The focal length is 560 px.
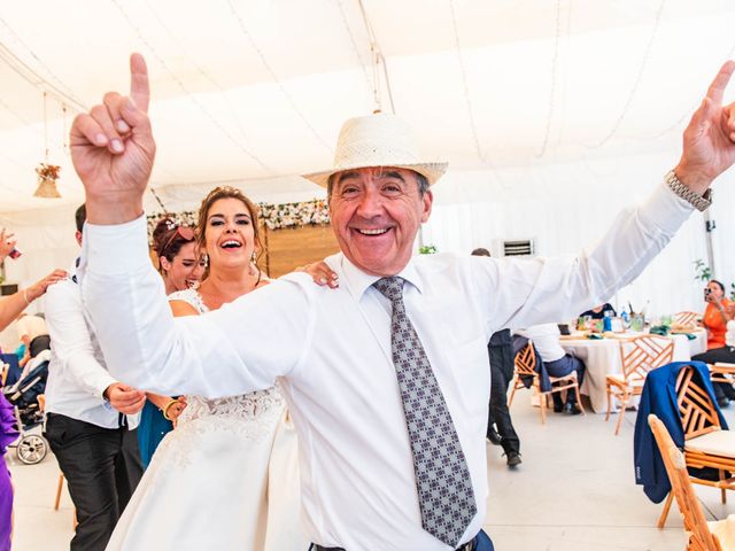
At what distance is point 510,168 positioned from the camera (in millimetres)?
9320

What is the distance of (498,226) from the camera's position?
1028 centimetres

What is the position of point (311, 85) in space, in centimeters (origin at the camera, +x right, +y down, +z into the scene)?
(-63, -216, 635)

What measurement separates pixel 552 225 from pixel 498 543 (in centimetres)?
775

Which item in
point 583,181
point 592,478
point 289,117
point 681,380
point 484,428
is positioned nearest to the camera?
point 484,428

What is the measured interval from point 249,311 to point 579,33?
5.40m

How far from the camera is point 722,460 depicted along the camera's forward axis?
9.65 feet

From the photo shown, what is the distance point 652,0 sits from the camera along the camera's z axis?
4.88 meters

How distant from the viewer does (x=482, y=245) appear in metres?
10.4

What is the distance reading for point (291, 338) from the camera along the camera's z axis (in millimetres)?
1183

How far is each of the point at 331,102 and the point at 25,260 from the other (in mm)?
9303

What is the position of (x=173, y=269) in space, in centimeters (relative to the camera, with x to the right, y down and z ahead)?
(-101, -3, 291)

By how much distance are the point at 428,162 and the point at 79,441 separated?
6.37 ft

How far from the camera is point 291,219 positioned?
928cm

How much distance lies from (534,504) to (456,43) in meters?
4.19

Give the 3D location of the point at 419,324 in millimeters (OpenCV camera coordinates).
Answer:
(123, 115, 1312)

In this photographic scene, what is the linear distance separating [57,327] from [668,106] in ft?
24.5

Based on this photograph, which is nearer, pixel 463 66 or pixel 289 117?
pixel 463 66

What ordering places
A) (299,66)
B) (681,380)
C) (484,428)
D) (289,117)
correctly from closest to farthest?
(484,428) < (681,380) < (299,66) < (289,117)

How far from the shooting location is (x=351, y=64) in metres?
5.95

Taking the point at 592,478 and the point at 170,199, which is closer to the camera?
the point at 592,478

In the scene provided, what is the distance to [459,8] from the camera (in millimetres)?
4832

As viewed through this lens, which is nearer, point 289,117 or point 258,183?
point 289,117
